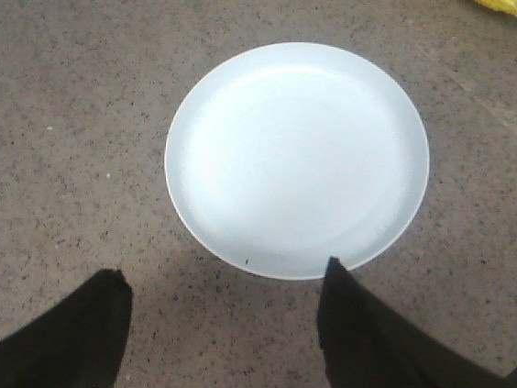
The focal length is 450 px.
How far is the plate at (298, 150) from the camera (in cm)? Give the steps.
True size ≈ 18.2 cm
Opposite edges: (165, 160), (428, 160)
Apparent size = 428 − 165 = 263 px
Distance = focal length × true size ÷ apparent size = 450 × 18.2 ÷ 263 = 31.1 cm
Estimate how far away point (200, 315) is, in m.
0.31
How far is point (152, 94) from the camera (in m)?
0.37
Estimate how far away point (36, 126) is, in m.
0.37
